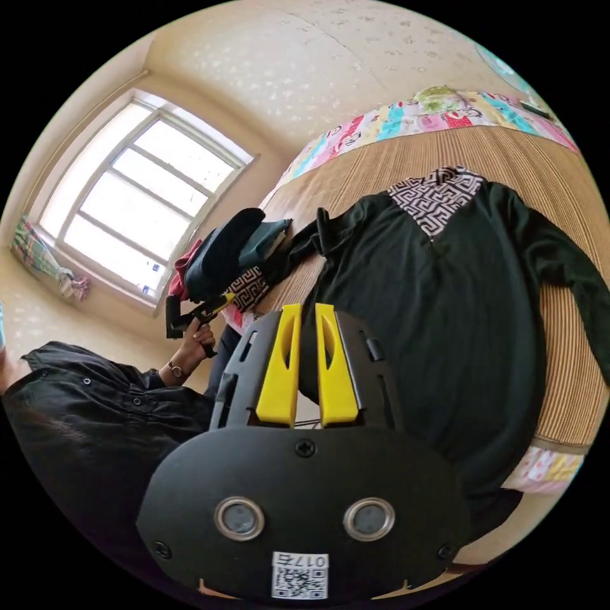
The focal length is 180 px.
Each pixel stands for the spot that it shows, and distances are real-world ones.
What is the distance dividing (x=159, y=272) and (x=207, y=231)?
0.625 m

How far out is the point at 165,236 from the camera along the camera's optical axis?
1294 mm

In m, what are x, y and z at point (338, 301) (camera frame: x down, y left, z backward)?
(-0.020, -0.074, -0.346)

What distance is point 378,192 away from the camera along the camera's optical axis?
40.4 centimetres

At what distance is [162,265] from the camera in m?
1.360

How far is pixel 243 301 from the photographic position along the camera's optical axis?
1.873 feet

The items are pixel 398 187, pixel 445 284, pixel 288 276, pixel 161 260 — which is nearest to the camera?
pixel 445 284

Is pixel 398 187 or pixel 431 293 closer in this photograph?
pixel 431 293

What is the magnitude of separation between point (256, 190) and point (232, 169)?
0.406 metres

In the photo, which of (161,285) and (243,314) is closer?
(243,314)

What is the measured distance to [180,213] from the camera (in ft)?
4.256

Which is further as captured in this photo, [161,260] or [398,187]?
[161,260]

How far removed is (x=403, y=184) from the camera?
342mm

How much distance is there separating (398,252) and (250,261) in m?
0.468

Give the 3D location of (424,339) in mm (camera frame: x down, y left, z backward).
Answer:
(39, -171, -210)

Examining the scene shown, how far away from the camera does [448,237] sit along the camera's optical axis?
22.8cm

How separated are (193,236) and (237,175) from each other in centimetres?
74.1

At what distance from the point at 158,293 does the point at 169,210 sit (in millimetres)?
808

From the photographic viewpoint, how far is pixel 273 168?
1.510 metres

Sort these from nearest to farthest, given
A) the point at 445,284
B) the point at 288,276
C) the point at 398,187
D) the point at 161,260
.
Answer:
the point at 445,284
the point at 398,187
the point at 288,276
the point at 161,260

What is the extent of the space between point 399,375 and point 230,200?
1.852 metres

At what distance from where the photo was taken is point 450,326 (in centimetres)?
18.9

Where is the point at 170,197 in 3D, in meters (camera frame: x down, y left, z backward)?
(-1.078, 1.246, -1.203)
